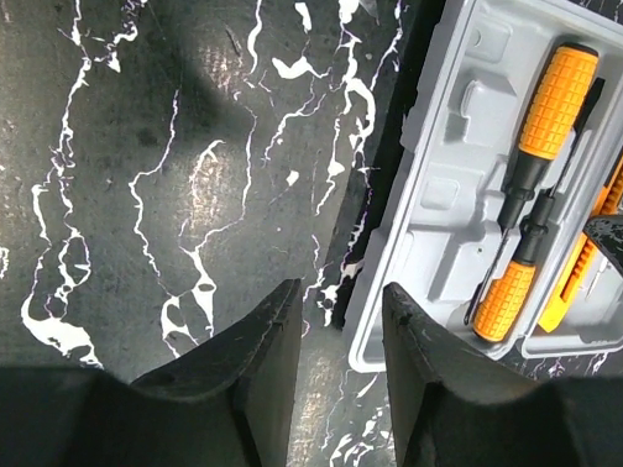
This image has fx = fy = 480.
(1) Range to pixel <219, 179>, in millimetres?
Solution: Close to 209 mm.
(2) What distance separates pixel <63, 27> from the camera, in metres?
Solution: It's about 0.17 m away.
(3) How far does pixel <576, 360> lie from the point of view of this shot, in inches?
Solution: Its depth is about 15 in.
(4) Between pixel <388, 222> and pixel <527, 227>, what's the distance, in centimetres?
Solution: roughly 10 cm
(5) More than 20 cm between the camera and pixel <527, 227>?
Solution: yes
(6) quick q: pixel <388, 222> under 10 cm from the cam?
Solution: no
